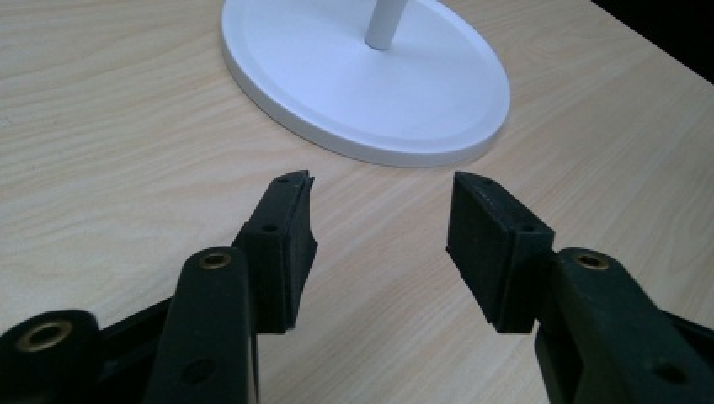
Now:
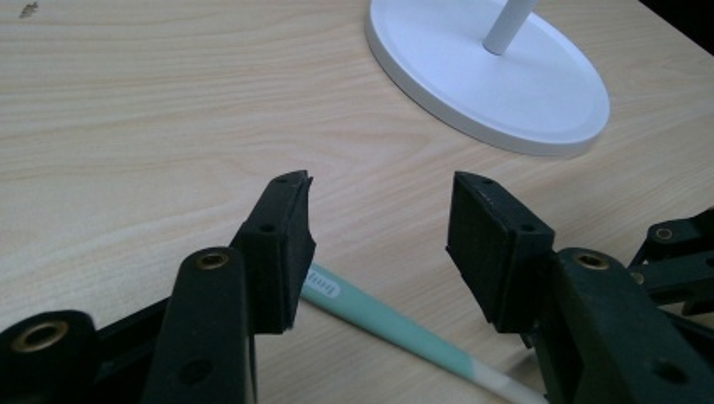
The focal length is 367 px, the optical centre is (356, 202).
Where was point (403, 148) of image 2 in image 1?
hidden
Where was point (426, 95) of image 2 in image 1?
[294, 118]
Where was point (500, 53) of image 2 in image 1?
[386, 47]
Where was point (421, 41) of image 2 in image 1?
[288, 48]
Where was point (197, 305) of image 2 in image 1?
on the gripper
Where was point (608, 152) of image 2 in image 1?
[514, 144]
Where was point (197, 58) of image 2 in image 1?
out of view
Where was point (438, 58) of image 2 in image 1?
[309, 66]
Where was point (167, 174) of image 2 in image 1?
out of view
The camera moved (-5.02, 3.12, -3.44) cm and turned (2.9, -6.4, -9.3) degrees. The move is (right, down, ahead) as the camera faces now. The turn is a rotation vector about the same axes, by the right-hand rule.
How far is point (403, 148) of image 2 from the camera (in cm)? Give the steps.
Match in image 1: hidden, so can't triangulate
Depth by eye: about 21.8 cm
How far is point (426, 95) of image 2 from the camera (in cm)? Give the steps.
Match in image 1: (294, 118)
Lens distortion: small
Corrected for the turn = (294, 118) rotated by (-2.9, 6.4, 9.3) degrees = (348, 133)
Shift in x = 348 - 426 = -78 px
Pixels from centre = 348 - 356 = -8 px
Depth = (focal length * move right - pixels from centre * move ahead) / shift = (367 * (-5.02) - (-8) * (-3.44)) / (-78) = (-1842.34 - 27.52) / (-78) = -1869.86 / (-78) = 24.0 cm
